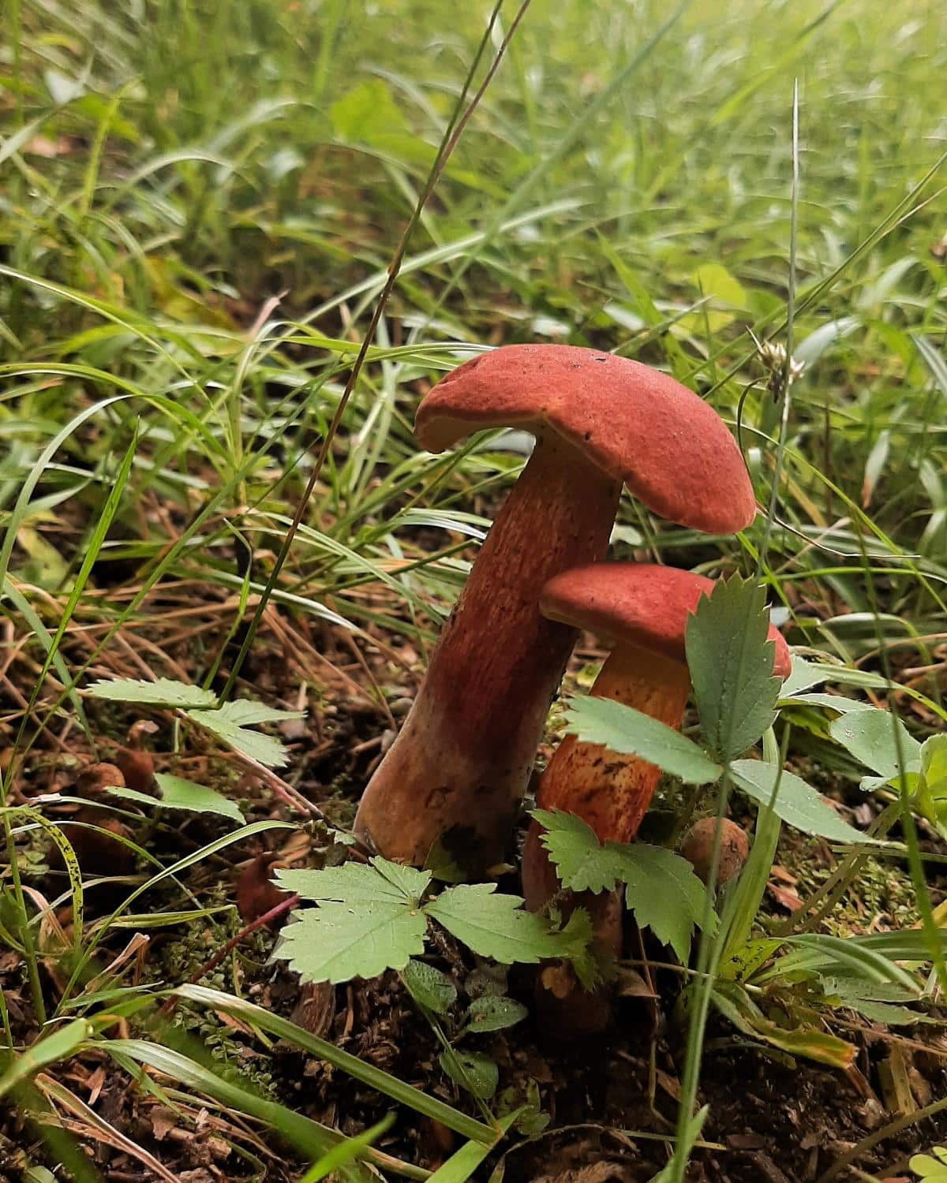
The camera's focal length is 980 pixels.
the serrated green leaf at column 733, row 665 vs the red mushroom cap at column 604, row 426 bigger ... red mushroom cap
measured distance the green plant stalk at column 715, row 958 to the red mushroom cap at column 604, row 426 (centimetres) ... 10
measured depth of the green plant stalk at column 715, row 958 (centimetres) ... 15
